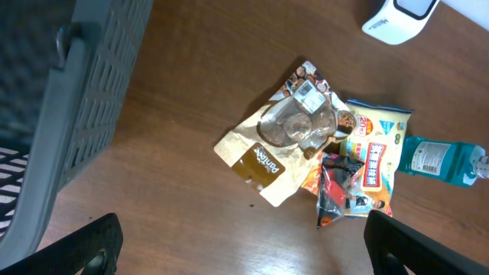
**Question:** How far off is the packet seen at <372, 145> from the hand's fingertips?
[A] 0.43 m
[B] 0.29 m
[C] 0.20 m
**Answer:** A

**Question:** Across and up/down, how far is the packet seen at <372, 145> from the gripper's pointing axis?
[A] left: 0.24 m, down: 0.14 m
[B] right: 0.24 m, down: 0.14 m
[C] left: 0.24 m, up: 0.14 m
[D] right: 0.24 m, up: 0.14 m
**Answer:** B

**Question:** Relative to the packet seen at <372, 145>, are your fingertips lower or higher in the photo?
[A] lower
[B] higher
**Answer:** A

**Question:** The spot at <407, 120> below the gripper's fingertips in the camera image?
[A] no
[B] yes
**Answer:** A

